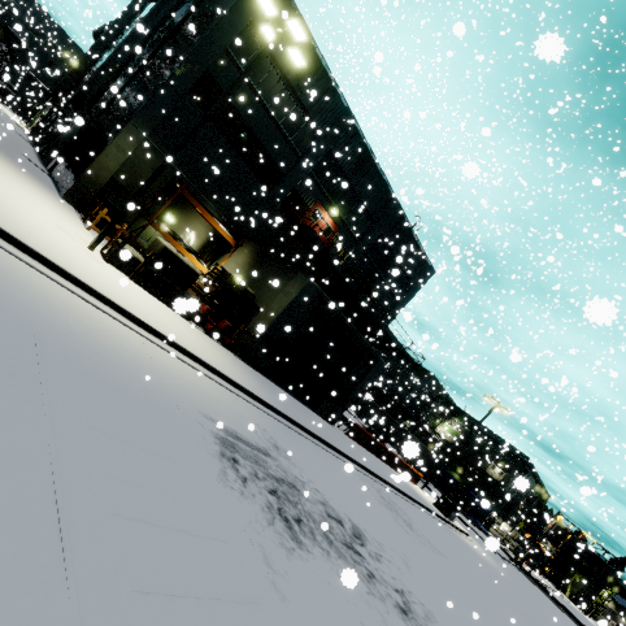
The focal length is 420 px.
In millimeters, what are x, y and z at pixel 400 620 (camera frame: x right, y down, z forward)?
(1589, 5644, 7536)

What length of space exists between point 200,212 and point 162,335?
11751mm

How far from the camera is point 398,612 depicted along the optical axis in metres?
7.77

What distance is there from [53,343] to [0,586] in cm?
432

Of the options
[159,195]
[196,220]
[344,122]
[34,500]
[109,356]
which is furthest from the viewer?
[344,122]

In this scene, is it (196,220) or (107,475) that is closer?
(107,475)

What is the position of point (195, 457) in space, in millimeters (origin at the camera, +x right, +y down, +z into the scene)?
(-1941, 2389, 6597)

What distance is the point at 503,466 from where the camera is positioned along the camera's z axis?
79.4 m

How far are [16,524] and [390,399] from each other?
78.9m

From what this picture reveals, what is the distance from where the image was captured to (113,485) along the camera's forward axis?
14.2ft

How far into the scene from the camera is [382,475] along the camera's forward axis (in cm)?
2209

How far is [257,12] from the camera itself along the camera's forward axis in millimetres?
20880

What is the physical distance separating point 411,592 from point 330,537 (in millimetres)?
2817

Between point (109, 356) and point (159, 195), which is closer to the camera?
point (109, 356)

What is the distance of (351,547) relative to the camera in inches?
351

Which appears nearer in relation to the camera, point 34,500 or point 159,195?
point 34,500

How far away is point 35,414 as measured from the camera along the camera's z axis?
14.1ft

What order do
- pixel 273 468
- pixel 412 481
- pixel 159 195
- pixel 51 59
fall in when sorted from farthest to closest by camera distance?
1. pixel 51 59
2. pixel 412 481
3. pixel 159 195
4. pixel 273 468

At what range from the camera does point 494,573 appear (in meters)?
26.4

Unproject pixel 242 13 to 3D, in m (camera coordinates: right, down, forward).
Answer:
(-3.46, -14.28, 20.30)

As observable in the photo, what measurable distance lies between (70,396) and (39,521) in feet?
7.59

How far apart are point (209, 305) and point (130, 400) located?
10349 millimetres

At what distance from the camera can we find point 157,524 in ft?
14.3
